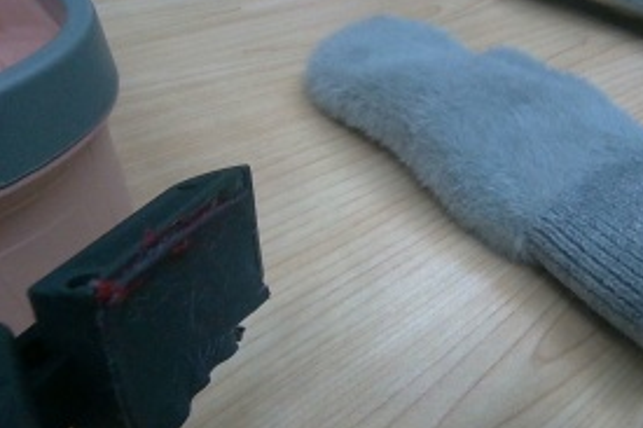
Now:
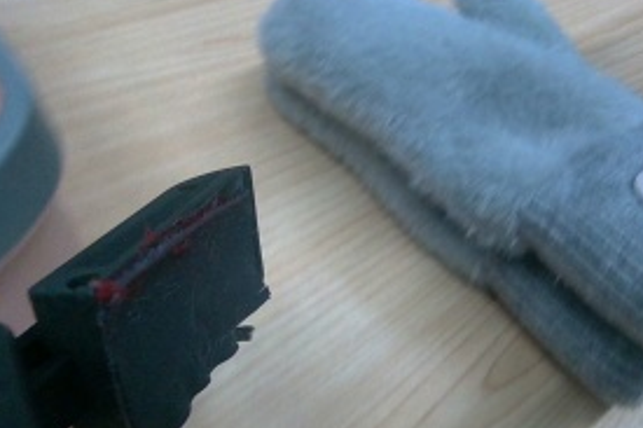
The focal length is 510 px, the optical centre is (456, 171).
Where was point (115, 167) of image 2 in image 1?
[157, 155]
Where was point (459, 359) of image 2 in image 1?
[506, 331]
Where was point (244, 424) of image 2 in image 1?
[283, 390]
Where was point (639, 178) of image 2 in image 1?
moved
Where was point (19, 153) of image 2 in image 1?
[81, 52]
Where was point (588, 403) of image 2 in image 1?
out of view
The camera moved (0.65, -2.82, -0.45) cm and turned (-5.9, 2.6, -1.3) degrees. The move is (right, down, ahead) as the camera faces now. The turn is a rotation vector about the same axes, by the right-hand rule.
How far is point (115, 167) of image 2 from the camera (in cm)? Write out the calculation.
Match in image 1: (157, 155)
Lens distortion: small
Without the rotation = (157, 155) rotated by (5.9, -2.6, 1.3) degrees = (123, 94)
Shift in y = 94 - 167 = -73 px
Pixels from centre = 94 - 171 = -77 px
Depth = (focal length * move down - pixels from centre * move ahead) / shift = (510 * (-2.82) - (-77) * (-0.45)) / (-73) = (-1438.2 - 34.65) / (-73) = -1472.85 / (-73) = 20.2 cm
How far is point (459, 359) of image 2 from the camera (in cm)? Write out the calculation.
Match in image 1: (506, 331)
Lens distortion: small
Without the rotation = (506, 331) rotated by (5.9, -2.6, 1.3) degrees = (479, 275)
Shift in y = 275 - 359 = -84 px
Pixels from centre = 275 - 171 = 104 px
Depth = (focal length * move down - pixels from centre * move ahead) / shift = (510 * (-2.82) - 104 * (-0.45)) / (-84) = (-1438.2 - (-46.8)) / (-84) = -1391.4 / (-84) = 16.6 cm
